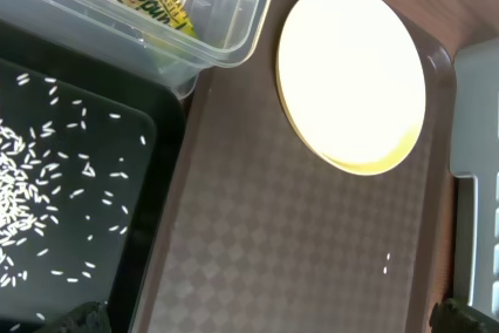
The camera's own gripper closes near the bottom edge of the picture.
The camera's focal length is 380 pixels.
<question>After a 31 centimetres push forward along its pointing axis, is the end effector still shy of the brown tray located at (274, 313)? Answer in JSON.</question>
<answer>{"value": false}</answer>
